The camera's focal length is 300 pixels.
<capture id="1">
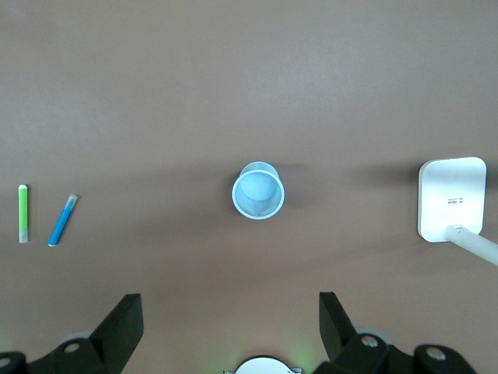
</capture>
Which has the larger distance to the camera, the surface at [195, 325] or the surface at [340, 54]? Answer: surface at [195, 325]
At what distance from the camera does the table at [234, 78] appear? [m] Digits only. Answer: 0.573
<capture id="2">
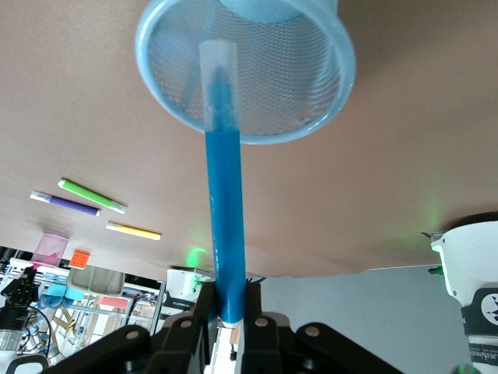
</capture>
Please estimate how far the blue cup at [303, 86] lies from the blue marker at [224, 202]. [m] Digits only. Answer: 0.076
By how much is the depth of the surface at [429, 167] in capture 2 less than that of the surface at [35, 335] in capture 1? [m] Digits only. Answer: 0.404
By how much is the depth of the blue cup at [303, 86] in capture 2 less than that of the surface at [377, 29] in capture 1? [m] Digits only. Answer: 0.382
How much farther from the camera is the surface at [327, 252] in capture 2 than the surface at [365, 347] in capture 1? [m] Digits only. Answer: 0.592
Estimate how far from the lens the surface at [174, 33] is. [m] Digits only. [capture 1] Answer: 0.560
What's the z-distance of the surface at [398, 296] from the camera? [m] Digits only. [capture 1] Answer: 0.659
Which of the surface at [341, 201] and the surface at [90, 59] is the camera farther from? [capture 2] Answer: surface at [341, 201]
